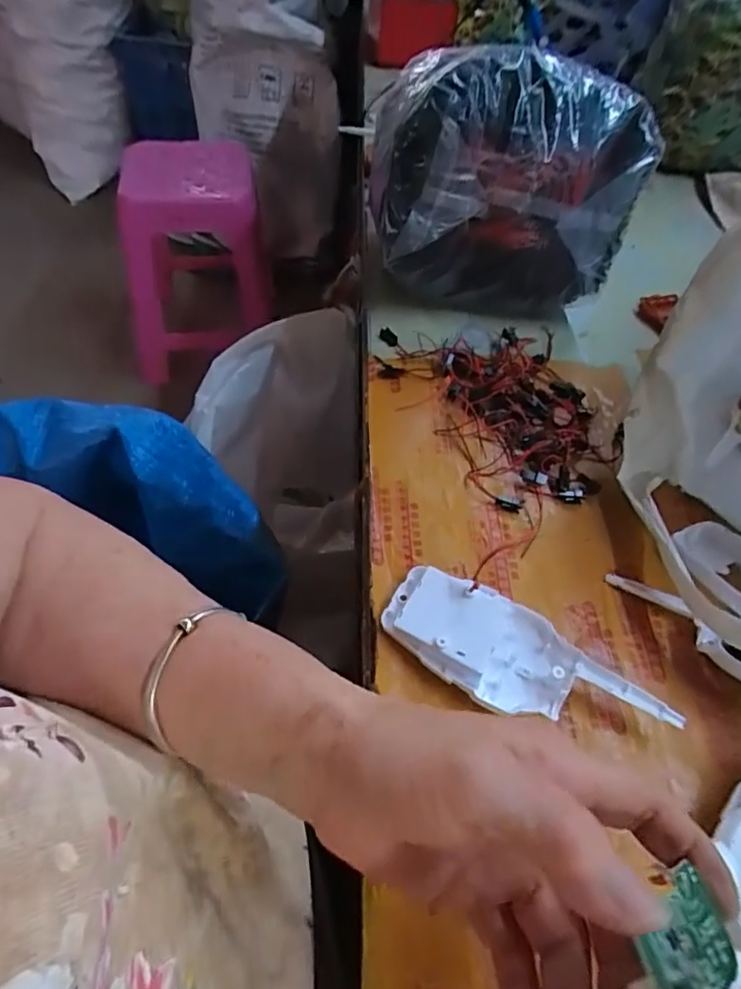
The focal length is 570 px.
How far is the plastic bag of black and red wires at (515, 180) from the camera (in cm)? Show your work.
Opposite edges: (369, 158), (661, 158)
True span ≈ 25.0 cm
Apparent span = 661 − 369 = 292 px
Depth = focal length × true span / apparent span = 570 × 25.0 / 292 = 48.8 cm
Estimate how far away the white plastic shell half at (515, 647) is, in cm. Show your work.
Opposite edges: (436, 568), (659, 720)
True span ≈ 15.4 cm
Apparent span = √((659 − 436)² + (720 − 568)²) = 270 px
Depth = focal length × true span / apparent span = 570 × 15.4 / 270 = 32.5 cm
